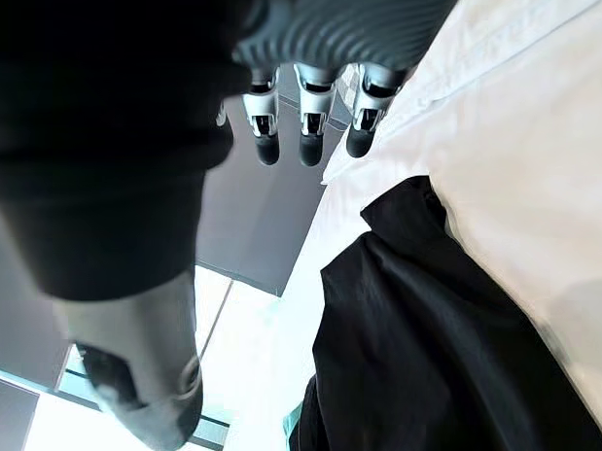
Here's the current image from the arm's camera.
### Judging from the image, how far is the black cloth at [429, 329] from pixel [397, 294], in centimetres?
5.0 centimetres

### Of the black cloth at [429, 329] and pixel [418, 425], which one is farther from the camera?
the black cloth at [429, 329]

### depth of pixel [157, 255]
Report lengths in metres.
0.055 metres

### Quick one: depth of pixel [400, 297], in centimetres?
25.2 centimetres

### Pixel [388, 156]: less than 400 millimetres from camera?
no

